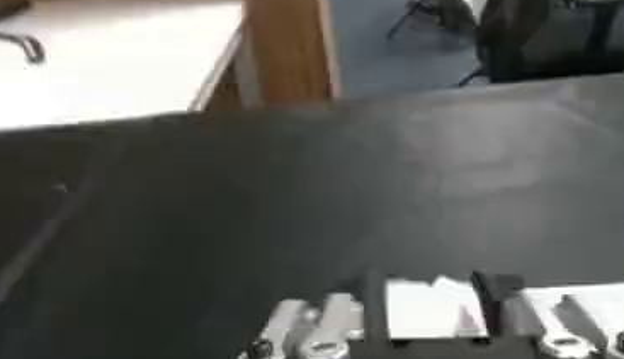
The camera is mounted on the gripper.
point <619, 216> z distance from camera (metres):
0.308
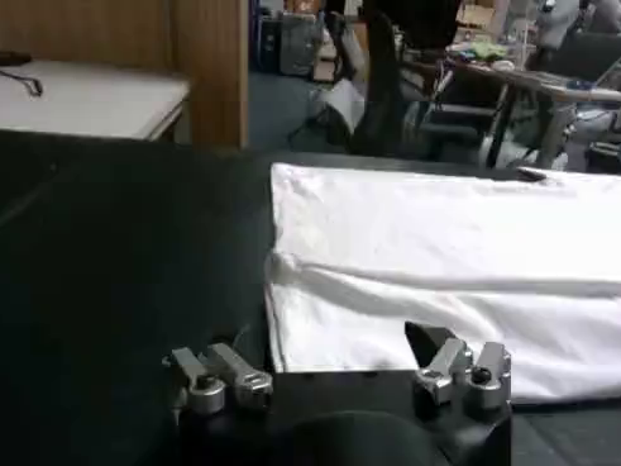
point <377, 174> z distance from camera (metres):
0.524
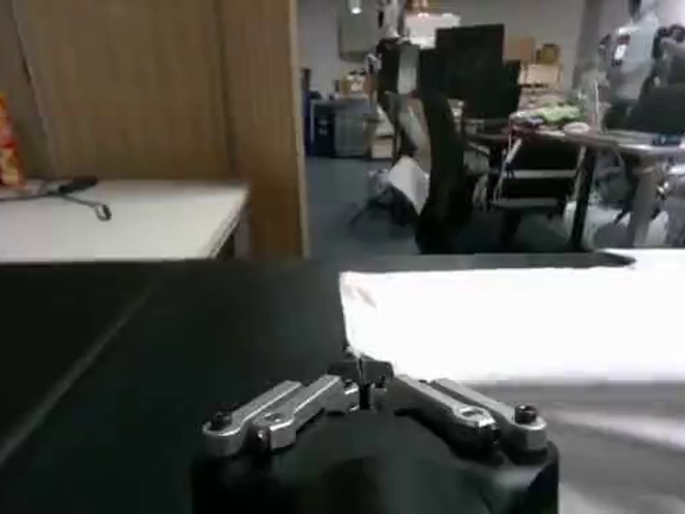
point <201, 193> z distance from camera (metres):
1.050
